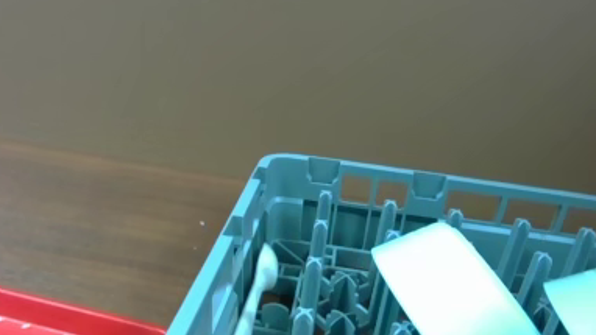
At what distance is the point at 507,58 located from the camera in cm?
55.7

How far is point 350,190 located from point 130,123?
1.096 feet

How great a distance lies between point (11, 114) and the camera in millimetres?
678

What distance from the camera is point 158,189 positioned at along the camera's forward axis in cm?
60.5

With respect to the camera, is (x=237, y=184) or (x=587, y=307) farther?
(x=237, y=184)

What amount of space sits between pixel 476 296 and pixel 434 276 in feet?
0.077

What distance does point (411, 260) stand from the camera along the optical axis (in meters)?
0.281

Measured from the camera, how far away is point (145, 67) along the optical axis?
627 millimetres

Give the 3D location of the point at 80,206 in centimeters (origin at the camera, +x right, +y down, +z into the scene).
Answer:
(-23.5, 4.3, 54.4)

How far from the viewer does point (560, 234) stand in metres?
0.445

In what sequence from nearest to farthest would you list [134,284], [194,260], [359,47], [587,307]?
[587,307], [134,284], [194,260], [359,47]

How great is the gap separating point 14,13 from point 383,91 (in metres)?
0.459

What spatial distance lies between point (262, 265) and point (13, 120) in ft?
1.575

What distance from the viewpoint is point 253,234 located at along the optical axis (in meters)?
0.384

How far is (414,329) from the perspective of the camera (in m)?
0.268

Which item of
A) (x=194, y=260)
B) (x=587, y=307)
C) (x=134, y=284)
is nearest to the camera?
(x=587, y=307)

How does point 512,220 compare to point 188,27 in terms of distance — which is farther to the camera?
point 188,27

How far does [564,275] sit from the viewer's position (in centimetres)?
43.8

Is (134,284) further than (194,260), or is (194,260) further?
(194,260)

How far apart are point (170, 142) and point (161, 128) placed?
0.069ft

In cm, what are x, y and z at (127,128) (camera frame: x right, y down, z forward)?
(-22.1, -5.0, 65.7)

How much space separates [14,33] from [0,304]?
0.402 meters

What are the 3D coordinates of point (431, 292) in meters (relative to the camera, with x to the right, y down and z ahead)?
(0.070, 0.066, 0.263)
